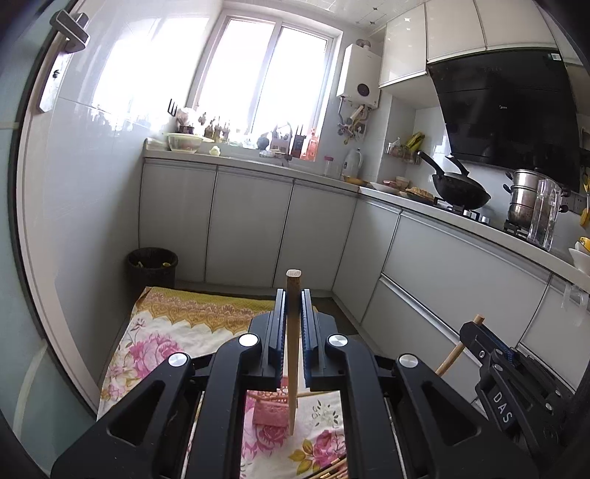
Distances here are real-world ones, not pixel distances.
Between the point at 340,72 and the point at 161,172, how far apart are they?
160.3cm

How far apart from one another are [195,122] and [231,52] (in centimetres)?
73.2

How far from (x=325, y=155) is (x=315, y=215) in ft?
2.320

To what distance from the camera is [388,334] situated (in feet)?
3.032

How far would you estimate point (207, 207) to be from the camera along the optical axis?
1085 millimetres

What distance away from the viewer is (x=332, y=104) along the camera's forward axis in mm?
1579

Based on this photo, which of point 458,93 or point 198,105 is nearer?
point 458,93

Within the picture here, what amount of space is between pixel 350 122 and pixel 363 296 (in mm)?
1334

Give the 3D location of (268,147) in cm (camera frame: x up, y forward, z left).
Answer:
(70.1, 160.1, 19.9)

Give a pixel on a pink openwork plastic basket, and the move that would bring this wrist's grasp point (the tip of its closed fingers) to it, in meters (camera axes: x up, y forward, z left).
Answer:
[269,409], offset (-0.262, 0.188, 0.044)

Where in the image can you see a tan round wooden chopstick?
(293, 350)

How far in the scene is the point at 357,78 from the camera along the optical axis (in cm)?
140.0

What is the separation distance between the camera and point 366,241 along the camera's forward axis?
3.892ft

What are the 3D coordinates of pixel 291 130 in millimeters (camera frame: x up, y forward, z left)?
(841, 1599, 31)

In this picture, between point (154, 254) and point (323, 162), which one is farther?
point (323, 162)

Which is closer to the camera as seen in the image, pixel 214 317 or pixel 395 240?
pixel 214 317

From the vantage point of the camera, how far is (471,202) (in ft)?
2.663

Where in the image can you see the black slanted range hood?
[505,114]

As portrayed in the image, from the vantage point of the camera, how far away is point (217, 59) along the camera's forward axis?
4.413 feet

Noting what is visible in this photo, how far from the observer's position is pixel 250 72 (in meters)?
1.461
